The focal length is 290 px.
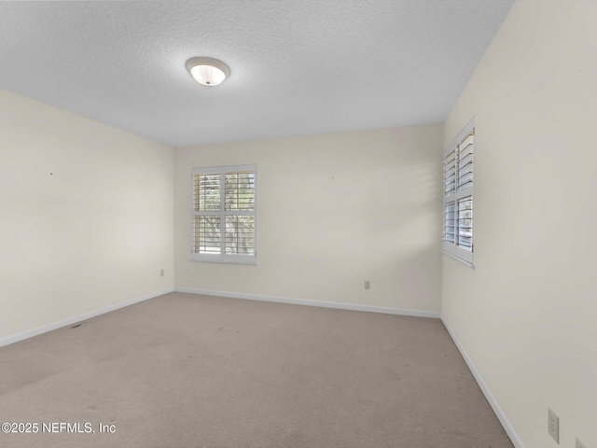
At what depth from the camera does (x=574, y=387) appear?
3.74 feet

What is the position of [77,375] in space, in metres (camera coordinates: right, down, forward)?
(-1.76, 1.21, 2.33)

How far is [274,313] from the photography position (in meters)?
3.96

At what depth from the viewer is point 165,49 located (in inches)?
83.7

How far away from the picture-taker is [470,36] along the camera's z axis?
198cm

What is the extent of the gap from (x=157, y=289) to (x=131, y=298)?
0.48 metres

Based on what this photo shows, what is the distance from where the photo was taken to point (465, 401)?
202 centimetres

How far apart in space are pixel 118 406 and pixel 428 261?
138 inches

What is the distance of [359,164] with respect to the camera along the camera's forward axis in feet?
13.4

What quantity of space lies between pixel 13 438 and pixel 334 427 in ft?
6.04

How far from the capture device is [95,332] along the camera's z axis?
127 inches

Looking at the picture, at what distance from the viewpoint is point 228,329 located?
11.1 feet

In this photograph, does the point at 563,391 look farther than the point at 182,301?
No

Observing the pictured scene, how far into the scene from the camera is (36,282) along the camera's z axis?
314 cm

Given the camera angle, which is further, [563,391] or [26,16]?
[26,16]

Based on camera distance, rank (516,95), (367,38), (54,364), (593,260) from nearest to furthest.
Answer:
(593,260) → (516,95) → (367,38) → (54,364)

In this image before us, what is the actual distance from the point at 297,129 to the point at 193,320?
2.84 m

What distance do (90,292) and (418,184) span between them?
14.6 ft

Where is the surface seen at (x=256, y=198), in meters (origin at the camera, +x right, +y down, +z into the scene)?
(-0.65, -0.40, 4.59)

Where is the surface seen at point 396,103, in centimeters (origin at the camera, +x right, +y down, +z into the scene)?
(104, -128, 310)

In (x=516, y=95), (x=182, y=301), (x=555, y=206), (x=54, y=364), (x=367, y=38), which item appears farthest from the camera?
(x=182, y=301)

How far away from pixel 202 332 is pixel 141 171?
2693mm
